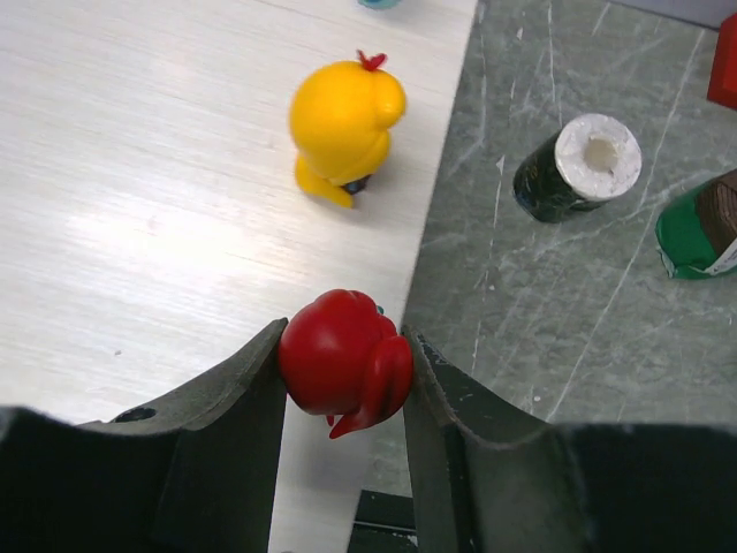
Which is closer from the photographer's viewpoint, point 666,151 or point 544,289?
point 544,289

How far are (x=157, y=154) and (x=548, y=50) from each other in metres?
0.61

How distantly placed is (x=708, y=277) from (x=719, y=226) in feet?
0.31

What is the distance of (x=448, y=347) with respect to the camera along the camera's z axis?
0.54 meters

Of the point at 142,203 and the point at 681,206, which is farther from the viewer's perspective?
the point at 681,206

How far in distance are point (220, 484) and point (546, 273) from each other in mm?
555

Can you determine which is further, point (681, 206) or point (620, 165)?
point (681, 206)

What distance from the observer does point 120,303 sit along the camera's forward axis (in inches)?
6.66

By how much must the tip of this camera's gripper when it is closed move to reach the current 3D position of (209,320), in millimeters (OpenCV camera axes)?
(-54, -2, 23)

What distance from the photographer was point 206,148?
0.18 m

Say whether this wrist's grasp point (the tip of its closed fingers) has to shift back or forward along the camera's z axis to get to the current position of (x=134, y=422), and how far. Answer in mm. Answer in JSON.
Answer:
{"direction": "back", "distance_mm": 79}

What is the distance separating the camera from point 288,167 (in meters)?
0.18

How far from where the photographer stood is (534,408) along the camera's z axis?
0.54m

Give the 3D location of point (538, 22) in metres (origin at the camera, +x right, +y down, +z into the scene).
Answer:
(0.239, -0.358, 0.623)

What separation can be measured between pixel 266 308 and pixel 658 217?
2.000 feet

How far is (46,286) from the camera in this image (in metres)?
0.17

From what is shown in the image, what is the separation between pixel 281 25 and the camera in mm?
195

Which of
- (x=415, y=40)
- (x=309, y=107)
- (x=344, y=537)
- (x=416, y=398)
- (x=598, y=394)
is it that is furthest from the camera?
(x=598, y=394)

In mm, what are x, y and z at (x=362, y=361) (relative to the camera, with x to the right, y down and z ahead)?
(-1, 20, 112)

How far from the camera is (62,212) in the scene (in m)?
0.17

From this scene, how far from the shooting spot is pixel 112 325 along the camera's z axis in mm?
167

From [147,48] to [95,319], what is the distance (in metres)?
0.11

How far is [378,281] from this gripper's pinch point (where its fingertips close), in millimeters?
38

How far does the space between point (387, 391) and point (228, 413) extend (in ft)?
0.15

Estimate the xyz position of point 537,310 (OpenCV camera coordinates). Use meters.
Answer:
(0.210, 0.038, 0.556)

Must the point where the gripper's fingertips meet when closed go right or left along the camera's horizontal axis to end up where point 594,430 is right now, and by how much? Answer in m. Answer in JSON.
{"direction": "right", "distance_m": 0.023}

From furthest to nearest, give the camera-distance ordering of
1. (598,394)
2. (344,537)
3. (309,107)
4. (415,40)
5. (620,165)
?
(598,394)
(620,165)
(415,40)
(344,537)
(309,107)
